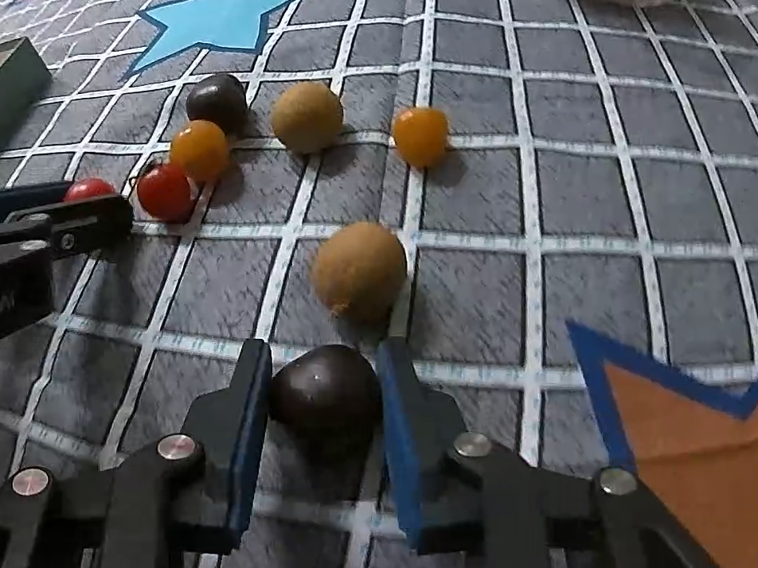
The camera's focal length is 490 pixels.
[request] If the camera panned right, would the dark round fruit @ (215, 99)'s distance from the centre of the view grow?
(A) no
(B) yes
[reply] B
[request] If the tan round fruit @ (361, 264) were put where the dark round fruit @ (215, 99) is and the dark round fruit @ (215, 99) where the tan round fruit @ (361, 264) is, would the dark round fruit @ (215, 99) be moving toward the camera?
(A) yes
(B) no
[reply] A
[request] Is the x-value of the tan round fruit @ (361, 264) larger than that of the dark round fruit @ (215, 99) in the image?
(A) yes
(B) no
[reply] A
